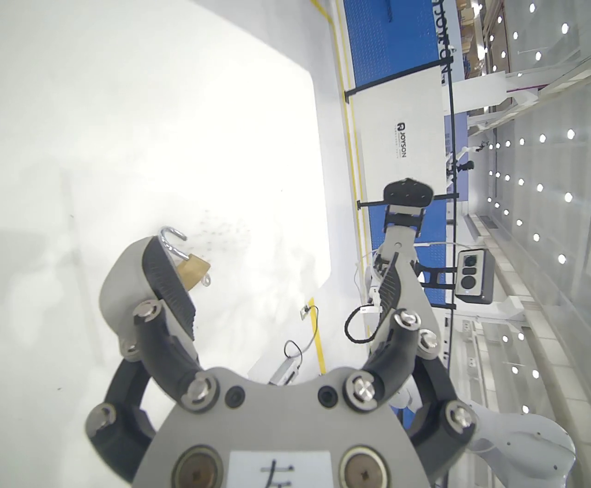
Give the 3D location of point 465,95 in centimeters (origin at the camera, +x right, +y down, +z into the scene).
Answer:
(439.6, -369.7, 509.2)

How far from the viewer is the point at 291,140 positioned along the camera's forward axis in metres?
0.504

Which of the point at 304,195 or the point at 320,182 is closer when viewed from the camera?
the point at 304,195

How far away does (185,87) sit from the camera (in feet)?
0.922

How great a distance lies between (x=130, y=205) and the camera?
9.24 inches

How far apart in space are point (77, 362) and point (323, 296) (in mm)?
2458

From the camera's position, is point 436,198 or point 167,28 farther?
point 436,198

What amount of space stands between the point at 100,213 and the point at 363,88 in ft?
10.854

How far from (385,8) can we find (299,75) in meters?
2.964

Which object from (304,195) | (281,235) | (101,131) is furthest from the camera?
(304,195)

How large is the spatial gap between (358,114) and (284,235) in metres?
3.026

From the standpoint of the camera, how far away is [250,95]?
0.383 metres

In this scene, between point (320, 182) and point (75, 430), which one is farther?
point (320, 182)

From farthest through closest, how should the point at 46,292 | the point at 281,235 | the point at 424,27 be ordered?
the point at 424,27 > the point at 281,235 > the point at 46,292

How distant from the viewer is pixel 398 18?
2202mm

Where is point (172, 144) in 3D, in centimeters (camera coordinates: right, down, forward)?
(-14.5, -12.7, 27.1)

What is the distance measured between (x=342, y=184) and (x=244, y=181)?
268.7 cm

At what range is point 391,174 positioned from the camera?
2922 mm

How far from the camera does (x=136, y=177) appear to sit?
238mm

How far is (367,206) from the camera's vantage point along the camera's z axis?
3.259 m

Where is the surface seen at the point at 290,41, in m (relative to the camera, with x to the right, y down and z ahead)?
(0.023, -1.708, 1.765)

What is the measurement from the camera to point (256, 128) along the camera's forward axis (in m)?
0.400

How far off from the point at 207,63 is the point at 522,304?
8038mm
